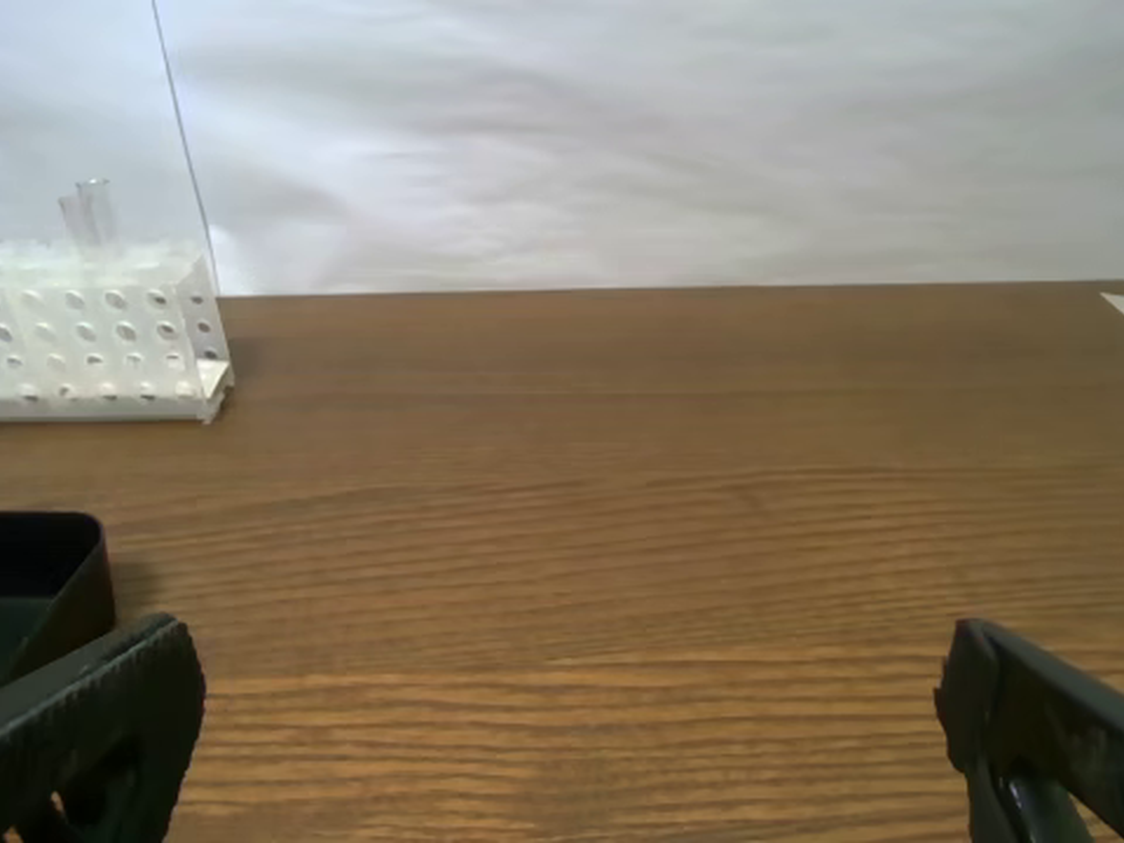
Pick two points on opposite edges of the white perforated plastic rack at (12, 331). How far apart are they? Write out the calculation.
Physical size: about 10.3 cm
Edge pixels: (27, 241), (31, 419)
Size in pixels = sqrt((31 - 27)^2 + (419 - 241)^2) = 178 px
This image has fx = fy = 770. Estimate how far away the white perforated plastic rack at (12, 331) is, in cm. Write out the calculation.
Depth = focal length * physical size / size in pixels = 770 * 10.3 / 178 = 44.6 cm
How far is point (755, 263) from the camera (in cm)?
63.0
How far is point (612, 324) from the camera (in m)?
0.577
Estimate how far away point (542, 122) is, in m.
0.560
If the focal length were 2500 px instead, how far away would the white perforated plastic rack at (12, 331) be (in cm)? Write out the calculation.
Depth = focal length * physical size / size in pixels = 2500 * 10.3 / 178 = 144.7 cm
